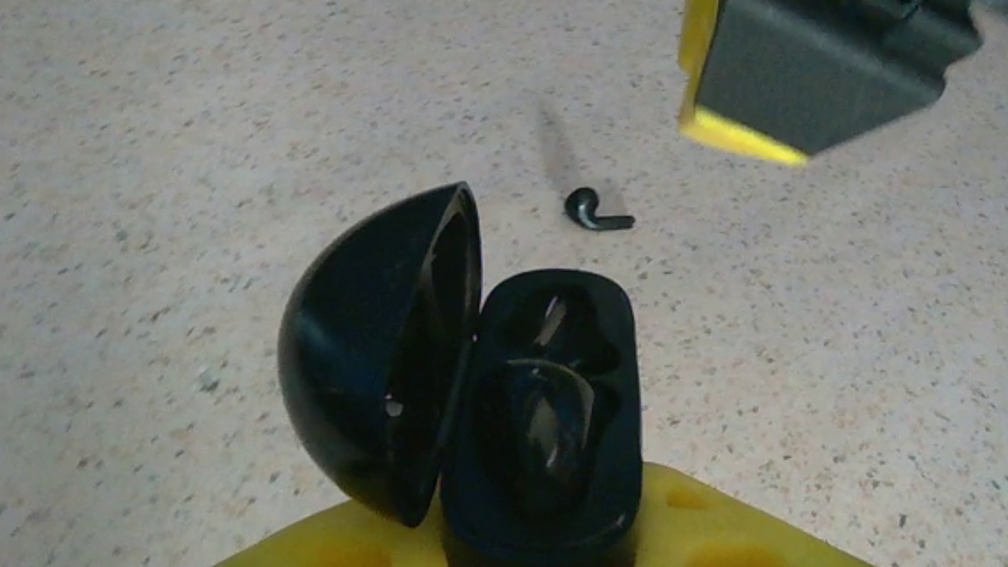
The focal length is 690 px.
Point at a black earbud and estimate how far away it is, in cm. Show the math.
Location: (580, 206)
Opposite edges: (569, 195), (618, 229)
Span in the image = sqrt((618 - 569)**2 + (229 - 195)**2) = 60 px
Real span ~ 2.7 cm
Distance from the camera = focal length * real span / span in the image = 690 * 2.7 / 60 = 31.1 cm
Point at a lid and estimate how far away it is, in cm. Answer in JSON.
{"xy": [381, 315], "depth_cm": 6.4}
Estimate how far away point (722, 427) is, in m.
0.253
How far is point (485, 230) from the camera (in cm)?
28.7
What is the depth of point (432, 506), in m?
0.072
